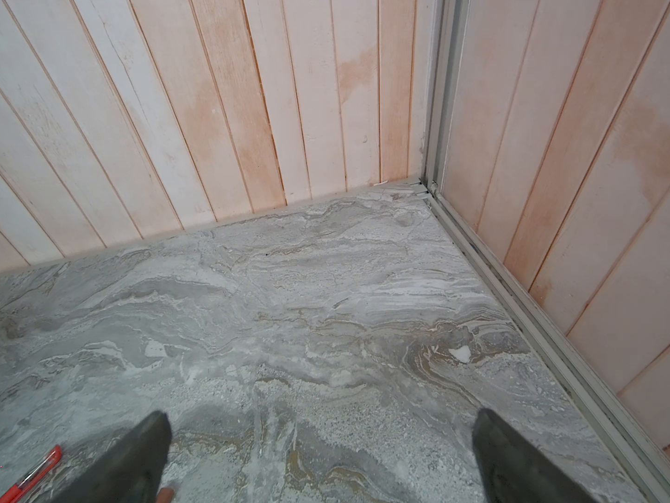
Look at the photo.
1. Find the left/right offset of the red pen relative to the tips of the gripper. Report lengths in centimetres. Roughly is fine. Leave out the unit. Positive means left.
+29
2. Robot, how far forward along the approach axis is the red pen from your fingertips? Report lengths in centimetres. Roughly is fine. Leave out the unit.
11
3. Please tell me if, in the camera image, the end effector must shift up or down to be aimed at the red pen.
down
